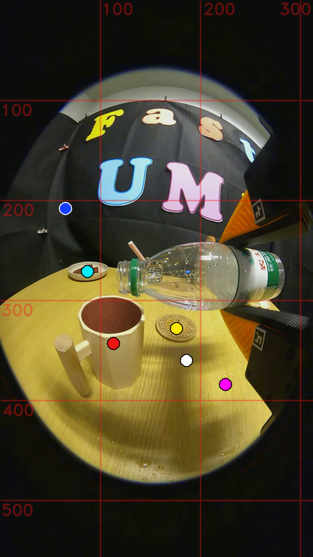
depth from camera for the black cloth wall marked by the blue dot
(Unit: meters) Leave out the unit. 0.636
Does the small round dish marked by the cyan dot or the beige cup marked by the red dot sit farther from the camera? small round dish
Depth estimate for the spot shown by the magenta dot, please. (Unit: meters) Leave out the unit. 0.147
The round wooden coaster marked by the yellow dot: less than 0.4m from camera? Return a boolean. True
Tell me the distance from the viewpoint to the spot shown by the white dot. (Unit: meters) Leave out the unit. 0.206
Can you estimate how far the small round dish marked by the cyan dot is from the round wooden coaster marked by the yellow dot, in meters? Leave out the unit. 0.490
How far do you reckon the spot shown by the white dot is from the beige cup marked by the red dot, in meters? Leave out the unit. 0.158
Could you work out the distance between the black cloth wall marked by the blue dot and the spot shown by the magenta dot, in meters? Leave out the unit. 1.131
